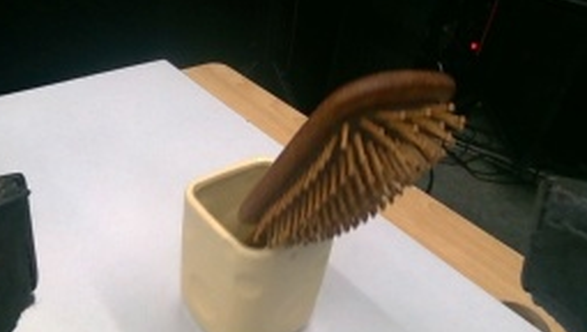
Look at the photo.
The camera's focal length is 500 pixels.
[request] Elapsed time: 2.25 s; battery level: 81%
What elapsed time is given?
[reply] The elapsed time given is 2.25 s.
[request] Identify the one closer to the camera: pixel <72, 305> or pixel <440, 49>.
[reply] Pixel <72, 305>.
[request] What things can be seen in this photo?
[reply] wooden hairbrush, cream square cup, table, dark gripper fingers, small red light, cables
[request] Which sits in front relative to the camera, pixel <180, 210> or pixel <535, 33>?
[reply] Pixel <180, 210>.
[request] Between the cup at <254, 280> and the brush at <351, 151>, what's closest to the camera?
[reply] The brush is closest.
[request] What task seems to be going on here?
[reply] putting a hairbrush in a cup or taking it out
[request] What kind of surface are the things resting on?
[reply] They are on a table with a light wooden edge and a pale white covering.
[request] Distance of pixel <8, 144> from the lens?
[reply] About 50.2 cm.
